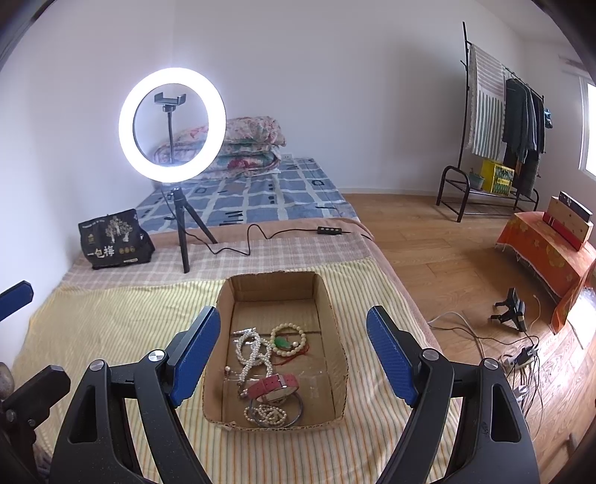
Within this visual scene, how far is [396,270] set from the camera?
39.60 inches

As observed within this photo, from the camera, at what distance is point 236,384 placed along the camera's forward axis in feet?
0.922

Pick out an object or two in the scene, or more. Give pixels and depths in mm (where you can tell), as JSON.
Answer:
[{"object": "tripod", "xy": [180, 214], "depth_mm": 500}, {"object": "open cardboard box", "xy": [332, 328], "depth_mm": 315}, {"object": "black snack bag", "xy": [114, 238], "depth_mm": 494}, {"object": "red strap watch", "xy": [274, 385], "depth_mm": 232}, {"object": "green pendant", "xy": [281, 342], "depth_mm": 344}, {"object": "white pearl necklace", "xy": [253, 354]}]

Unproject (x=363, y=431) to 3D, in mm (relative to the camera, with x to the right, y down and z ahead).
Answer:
(91, 241, 218)

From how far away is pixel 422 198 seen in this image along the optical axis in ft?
5.849

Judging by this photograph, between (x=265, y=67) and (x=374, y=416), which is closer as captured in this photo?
(x=374, y=416)

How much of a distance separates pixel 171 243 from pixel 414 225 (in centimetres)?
139.8

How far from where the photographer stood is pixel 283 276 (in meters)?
0.405

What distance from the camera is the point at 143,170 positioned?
42.2 centimetres

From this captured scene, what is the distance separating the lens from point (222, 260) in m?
0.548

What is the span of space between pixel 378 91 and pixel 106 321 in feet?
6.468

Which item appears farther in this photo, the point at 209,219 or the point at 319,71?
the point at 319,71

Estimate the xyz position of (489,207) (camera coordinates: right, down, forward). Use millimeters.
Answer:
(1995, -407, 1677)

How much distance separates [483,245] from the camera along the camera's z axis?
1157 mm

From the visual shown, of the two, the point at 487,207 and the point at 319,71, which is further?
the point at 487,207

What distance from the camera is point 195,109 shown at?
1252mm

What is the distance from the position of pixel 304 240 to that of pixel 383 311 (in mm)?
512

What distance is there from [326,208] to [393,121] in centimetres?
126.6
